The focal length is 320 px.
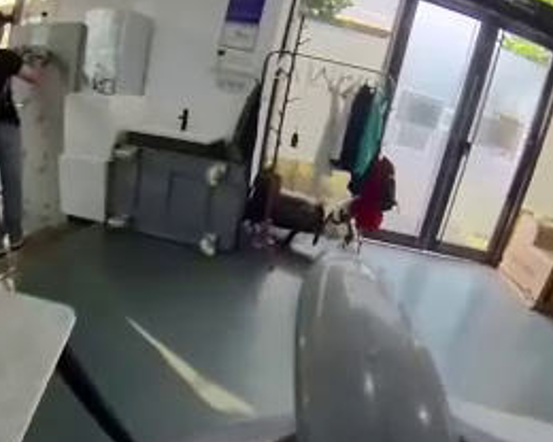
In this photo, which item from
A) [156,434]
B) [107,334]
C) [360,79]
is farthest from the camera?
[360,79]

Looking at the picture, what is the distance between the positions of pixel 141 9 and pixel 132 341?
2639 millimetres

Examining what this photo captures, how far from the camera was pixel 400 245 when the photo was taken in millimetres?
3028

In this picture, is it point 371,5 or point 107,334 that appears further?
point 371,5

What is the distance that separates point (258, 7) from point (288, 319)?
7.698ft

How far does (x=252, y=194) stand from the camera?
257.6 cm

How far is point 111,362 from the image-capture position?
4.383ft

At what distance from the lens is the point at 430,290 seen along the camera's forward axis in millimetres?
2253

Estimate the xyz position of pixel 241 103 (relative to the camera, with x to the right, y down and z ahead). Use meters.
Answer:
(-0.307, -0.956, 2.623)

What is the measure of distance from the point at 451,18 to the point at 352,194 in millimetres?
1878

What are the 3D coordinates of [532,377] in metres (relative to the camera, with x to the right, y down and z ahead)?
(1.445, 0.929, 1.342)

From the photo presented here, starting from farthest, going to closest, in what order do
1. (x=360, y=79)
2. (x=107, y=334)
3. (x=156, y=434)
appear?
(x=360, y=79) > (x=107, y=334) > (x=156, y=434)

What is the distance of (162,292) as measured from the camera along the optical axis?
188.9cm

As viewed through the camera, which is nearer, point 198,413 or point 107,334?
point 198,413

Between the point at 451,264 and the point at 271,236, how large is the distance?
1776mm

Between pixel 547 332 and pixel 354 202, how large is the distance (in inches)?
73.87

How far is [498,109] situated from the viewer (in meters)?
2.439

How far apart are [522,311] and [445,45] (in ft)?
8.067

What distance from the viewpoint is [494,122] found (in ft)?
8.148

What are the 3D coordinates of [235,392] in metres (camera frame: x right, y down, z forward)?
(-0.198, 0.701, 1.260)

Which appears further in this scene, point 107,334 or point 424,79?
point 424,79

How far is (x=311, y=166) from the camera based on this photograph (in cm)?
267.6

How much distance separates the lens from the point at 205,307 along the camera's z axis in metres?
1.807
